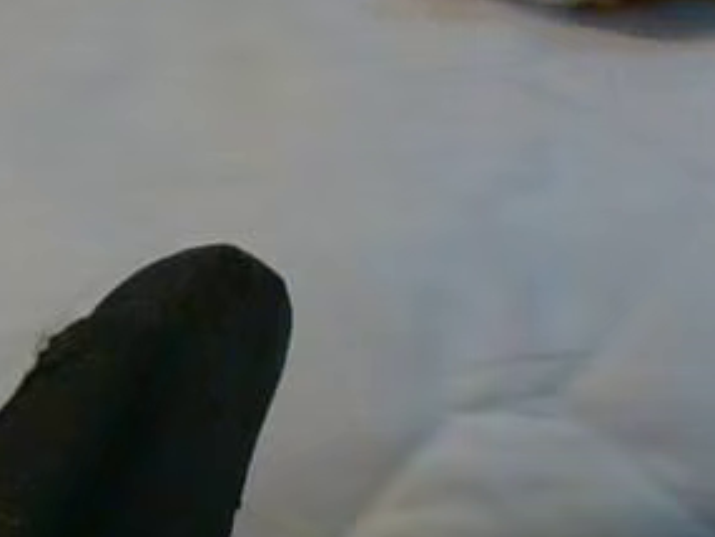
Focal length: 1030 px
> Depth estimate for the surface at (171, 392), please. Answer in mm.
Around 79 mm.
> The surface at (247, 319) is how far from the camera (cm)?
Around 9.7 cm.
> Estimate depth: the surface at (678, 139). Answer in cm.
Around 33.1 cm.
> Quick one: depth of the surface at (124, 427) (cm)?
Around 7.3 cm.
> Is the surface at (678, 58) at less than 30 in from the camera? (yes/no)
Yes.
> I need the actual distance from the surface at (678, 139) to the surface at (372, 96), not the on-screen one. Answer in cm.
Around 11.7 cm.
